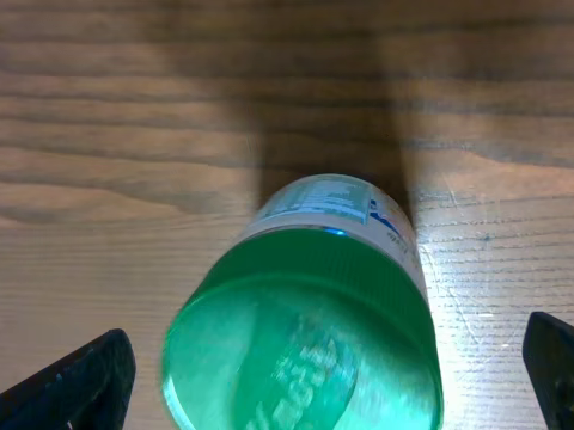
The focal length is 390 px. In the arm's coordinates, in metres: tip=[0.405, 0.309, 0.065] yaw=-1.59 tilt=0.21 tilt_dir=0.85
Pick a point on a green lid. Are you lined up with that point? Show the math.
Green lid: pixel (300, 348)
Where the gripper would land: (318, 355)
Gap right in the image ≈ -0.001 m
Gap up in the image ≈ 0.010 m
Image right, in the arm's axes = (cos(yaw), sin(yaw)) = (cos(-1.59), sin(-1.59)) = (-0.019, -1.000)
Image up, in the arm's axes = (-sin(yaw), cos(yaw)) = (1.000, -0.019)
Move = gap right × image right + gap up × image up = -0.001 × (-0.019, -1.000) + 0.010 × (1.000, -0.019) = (0.010, 0.001) m
Target = tip + move = (0.405, 0.309) + (0.010, 0.001) = (0.415, 0.310) m
Distance to move = √(0.010² + 0.001²) = 0.010 m
Lined up (within 0.02 m)? 0.010 < 0.02, so yes
